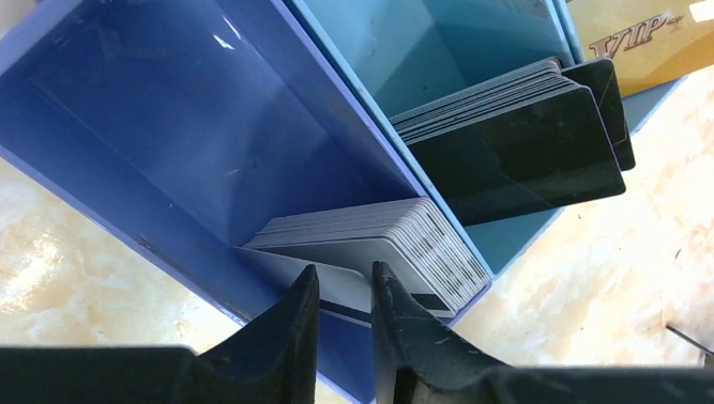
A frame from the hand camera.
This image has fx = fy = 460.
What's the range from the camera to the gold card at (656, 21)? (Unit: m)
0.188 meters.
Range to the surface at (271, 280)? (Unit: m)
0.214 meters.
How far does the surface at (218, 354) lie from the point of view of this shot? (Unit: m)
0.079 meters.
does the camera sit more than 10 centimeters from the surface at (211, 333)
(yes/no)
Yes.
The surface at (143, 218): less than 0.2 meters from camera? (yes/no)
Yes.
